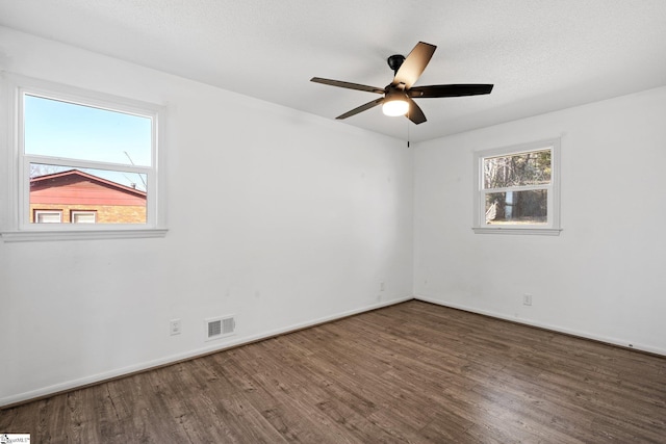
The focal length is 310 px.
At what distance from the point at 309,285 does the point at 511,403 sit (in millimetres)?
2288

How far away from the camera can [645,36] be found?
2.13 metres

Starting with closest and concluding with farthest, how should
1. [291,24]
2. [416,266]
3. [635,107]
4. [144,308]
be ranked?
[291,24] < [144,308] < [635,107] < [416,266]

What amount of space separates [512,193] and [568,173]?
0.66 meters

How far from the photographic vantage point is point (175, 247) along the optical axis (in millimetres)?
2793

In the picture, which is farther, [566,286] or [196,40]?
[566,286]

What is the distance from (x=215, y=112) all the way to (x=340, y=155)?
166cm

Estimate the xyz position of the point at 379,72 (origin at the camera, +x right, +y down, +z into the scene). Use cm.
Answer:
(40, -129, 266)

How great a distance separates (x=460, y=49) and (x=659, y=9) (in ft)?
3.65

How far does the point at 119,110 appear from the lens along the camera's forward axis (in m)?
2.55

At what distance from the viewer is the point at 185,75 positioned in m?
2.79

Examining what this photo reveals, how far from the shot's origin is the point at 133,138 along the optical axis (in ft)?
8.68

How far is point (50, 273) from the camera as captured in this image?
2270 millimetres

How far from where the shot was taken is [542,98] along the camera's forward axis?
3.21 meters

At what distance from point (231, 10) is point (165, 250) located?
6.45 feet

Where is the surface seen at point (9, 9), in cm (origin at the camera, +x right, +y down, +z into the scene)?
(-204, -134, 194)

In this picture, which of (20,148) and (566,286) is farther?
(566,286)

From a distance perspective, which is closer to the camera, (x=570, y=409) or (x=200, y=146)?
(x=570, y=409)

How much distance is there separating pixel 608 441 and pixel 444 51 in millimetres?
2743

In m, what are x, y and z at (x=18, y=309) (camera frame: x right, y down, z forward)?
(-2.21, 0.61, 2.16)

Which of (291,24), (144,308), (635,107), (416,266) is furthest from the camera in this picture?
(416,266)

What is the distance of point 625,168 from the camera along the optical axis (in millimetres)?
3156

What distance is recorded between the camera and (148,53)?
2.44 m
